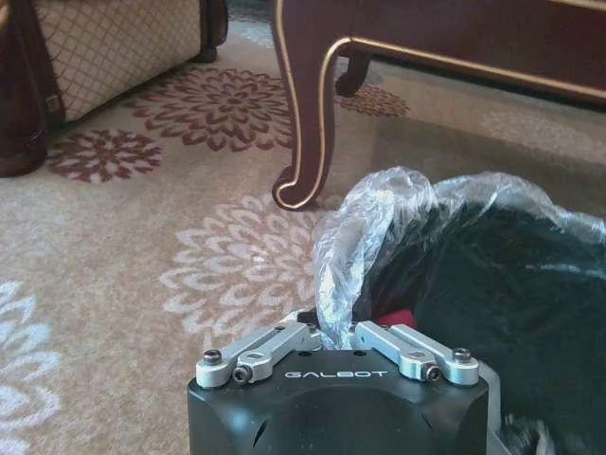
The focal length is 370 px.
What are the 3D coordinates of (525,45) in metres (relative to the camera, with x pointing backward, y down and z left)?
(-0.478, -0.241, -0.287)

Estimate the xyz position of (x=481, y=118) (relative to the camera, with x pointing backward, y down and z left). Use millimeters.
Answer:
(-1305, -402, -625)

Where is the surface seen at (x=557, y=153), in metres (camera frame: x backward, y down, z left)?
(-1.160, -0.248, -0.795)

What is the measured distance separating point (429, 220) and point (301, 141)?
438 mm

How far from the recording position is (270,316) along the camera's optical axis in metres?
0.527

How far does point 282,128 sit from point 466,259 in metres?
0.817

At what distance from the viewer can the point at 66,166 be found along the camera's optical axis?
28.60 inches

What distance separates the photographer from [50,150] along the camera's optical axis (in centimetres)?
76.0

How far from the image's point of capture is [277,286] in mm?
572

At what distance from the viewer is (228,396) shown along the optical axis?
127mm

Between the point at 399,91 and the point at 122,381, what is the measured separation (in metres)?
1.319

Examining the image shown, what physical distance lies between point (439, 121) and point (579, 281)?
3.555ft

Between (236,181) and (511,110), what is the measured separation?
121.1 centimetres

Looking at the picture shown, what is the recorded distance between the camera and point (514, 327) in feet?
0.862

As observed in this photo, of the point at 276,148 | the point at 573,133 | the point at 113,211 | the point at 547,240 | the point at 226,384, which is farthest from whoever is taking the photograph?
the point at 573,133

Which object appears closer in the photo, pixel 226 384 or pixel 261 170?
pixel 226 384

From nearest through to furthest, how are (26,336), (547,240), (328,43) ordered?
(547,240)
(26,336)
(328,43)

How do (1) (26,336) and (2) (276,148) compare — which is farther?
(2) (276,148)

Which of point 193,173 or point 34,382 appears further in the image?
point 193,173

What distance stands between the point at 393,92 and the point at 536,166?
1.846ft

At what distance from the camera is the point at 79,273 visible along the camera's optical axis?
0.536m

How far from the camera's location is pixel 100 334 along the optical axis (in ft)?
1.536

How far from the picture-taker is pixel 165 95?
1049 mm
